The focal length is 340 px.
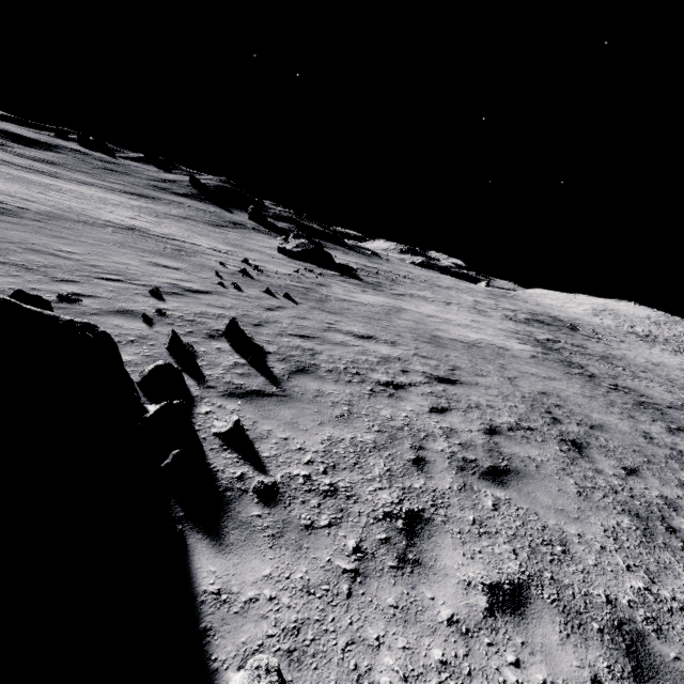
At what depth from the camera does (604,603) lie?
3545mm

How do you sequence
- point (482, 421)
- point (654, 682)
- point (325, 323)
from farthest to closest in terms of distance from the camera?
point (325, 323) → point (482, 421) → point (654, 682)

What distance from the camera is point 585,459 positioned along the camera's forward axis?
7020 mm

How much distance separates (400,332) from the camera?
44.6ft

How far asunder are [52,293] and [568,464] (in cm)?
1097

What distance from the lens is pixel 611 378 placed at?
16.8 meters

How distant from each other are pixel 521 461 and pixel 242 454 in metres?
4.89

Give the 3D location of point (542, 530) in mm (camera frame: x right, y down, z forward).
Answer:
(2584, 2432, 4410)

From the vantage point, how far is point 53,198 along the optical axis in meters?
21.5

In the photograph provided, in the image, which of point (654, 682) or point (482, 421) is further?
point (482, 421)

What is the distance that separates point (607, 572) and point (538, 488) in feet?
4.68

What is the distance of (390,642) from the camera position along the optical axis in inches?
101

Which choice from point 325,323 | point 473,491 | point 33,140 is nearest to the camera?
point 473,491

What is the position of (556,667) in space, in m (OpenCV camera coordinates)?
(1.73, 2.62, 2.76)

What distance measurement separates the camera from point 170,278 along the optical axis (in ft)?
37.1

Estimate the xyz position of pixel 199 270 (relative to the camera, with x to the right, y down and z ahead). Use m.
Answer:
(-5.72, -2.85, 13.70)

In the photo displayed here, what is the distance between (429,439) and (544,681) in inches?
134

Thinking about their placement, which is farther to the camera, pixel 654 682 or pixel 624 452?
pixel 624 452

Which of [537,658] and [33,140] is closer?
[537,658]

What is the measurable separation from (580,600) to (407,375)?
5689 mm

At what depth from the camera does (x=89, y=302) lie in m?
7.29

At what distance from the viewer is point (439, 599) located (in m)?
3.04

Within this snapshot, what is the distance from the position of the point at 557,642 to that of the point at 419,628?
1.31 metres
